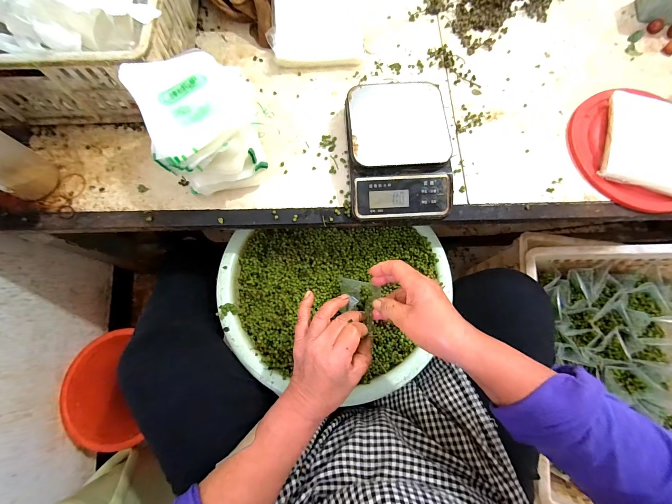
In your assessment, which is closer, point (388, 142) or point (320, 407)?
point (320, 407)

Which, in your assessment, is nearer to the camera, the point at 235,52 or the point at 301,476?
the point at 301,476

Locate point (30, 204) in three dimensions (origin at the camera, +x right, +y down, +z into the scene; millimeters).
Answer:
(-457, -71, 430)

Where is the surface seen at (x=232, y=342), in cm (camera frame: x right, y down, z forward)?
(-15.8, 13.8, 43.8)

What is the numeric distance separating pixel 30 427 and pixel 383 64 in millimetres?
969

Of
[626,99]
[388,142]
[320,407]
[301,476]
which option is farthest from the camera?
[626,99]

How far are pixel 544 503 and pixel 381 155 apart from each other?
2.021 ft

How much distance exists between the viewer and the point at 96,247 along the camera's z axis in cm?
62.8

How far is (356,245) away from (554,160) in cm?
35.8

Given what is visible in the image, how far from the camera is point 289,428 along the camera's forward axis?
1.045ft

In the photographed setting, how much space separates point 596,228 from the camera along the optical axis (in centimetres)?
95.1

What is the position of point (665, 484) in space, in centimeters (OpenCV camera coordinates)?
(24.0, 16.9, 20.9)

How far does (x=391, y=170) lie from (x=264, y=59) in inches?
13.01

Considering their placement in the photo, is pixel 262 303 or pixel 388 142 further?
pixel 262 303

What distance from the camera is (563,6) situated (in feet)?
1.893

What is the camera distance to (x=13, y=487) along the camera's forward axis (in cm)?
52.8

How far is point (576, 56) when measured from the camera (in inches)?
21.36

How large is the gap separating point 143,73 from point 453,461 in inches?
24.60

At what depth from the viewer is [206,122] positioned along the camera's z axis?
34.9cm

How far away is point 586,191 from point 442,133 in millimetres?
259

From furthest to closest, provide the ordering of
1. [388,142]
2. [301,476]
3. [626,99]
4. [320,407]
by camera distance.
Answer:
[626,99], [388,142], [301,476], [320,407]

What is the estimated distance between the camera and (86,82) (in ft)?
1.339

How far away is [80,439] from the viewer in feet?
2.118
